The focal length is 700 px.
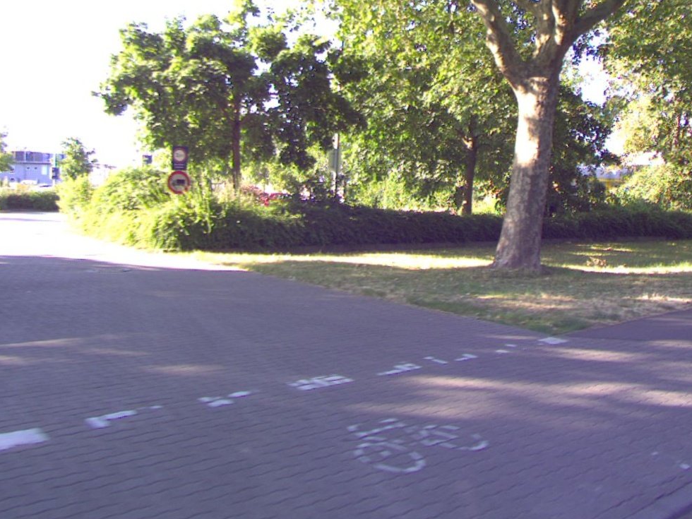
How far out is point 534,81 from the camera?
563 inches

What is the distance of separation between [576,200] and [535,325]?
2342 centimetres

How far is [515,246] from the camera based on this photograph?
14297mm

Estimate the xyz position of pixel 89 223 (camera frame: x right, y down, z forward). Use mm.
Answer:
(-7349, -1004, 20115)

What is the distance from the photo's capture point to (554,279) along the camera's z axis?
12949 millimetres

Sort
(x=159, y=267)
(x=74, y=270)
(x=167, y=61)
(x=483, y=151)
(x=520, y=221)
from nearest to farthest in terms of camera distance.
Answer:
1. (x=74, y=270)
2. (x=159, y=267)
3. (x=520, y=221)
4. (x=167, y=61)
5. (x=483, y=151)

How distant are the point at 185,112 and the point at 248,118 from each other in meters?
2.17

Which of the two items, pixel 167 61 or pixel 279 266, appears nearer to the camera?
pixel 279 266

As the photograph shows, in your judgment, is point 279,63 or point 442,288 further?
point 279,63

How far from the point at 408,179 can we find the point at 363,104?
2.87m

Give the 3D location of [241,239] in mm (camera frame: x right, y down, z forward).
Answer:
(-2648, -484, 17731)

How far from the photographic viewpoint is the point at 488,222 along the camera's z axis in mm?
23490

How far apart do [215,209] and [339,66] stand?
5.49 m

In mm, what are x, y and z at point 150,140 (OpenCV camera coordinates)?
(-5296, -3095, 18814)

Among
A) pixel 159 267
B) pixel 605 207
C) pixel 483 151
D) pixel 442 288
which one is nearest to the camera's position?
pixel 442 288

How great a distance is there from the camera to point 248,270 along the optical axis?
13016 millimetres

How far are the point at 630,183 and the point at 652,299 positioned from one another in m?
28.9

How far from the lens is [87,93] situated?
61.9ft

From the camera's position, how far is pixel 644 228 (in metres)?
29.4

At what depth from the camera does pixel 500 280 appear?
12.5 meters

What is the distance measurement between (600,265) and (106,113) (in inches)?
531

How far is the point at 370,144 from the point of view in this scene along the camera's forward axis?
24.2 meters
